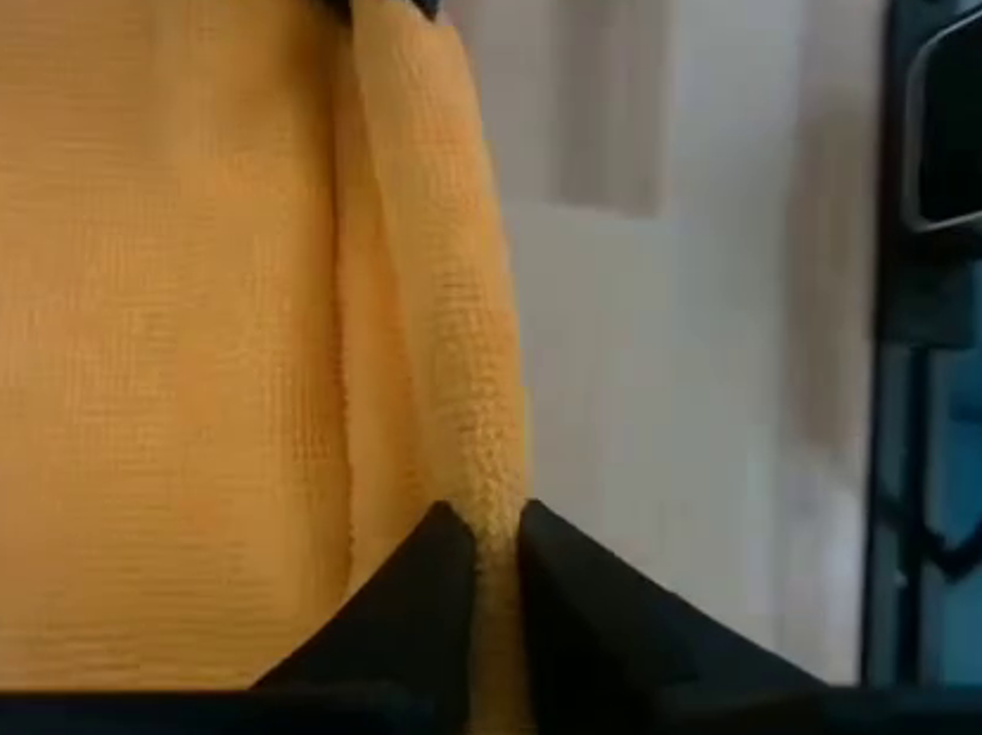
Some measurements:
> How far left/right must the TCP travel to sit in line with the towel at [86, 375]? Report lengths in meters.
0.071 meters left
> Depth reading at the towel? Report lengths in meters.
0.144 meters
